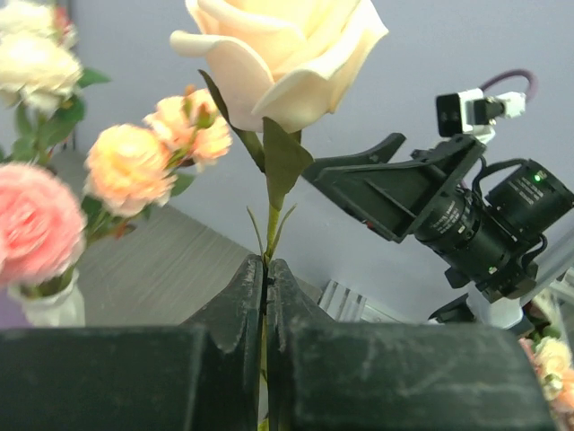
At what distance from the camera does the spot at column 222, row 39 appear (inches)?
About 4 inches
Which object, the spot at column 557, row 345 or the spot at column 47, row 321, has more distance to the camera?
The spot at column 557, row 345
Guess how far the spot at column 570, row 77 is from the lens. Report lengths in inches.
About 22 inches
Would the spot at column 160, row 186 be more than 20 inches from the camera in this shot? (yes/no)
No
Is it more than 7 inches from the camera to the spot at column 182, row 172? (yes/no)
Yes
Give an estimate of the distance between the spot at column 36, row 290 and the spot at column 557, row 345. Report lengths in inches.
About 35 inches
